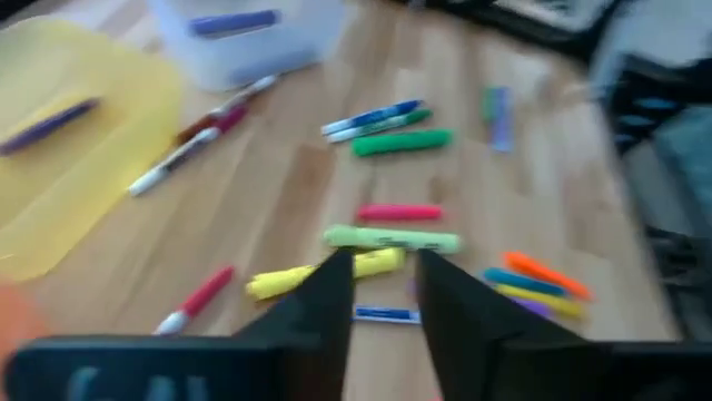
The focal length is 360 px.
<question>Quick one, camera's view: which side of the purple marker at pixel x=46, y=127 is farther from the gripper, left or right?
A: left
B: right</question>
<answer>A: left</answer>
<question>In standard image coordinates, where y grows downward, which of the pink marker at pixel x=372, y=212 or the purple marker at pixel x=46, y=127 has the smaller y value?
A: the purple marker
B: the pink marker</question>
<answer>A: the purple marker</answer>
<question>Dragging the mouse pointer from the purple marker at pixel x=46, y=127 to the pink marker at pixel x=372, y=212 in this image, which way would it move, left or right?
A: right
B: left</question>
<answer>A: right</answer>
